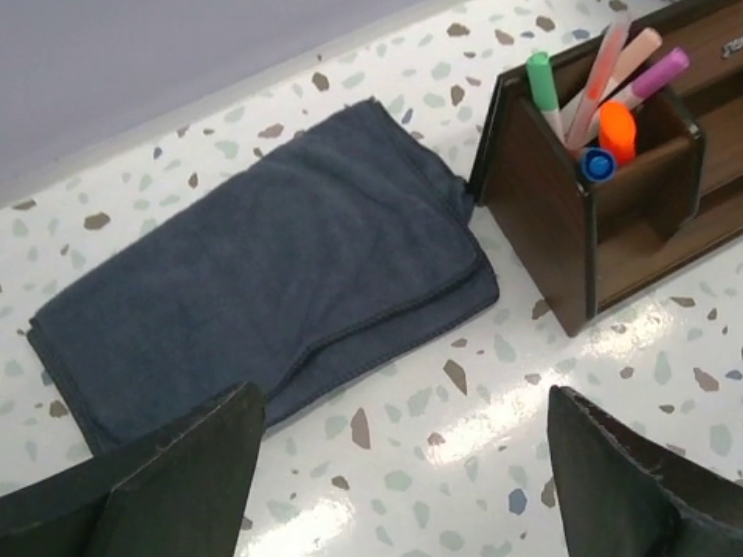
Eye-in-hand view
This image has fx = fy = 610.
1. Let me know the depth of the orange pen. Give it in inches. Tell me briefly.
It's roughly 12.4 inches from the lens.
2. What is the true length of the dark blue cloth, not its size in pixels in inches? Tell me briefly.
Looks like 12.2 inches.
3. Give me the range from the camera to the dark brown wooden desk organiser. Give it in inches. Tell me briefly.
It's 15.2 inches away.
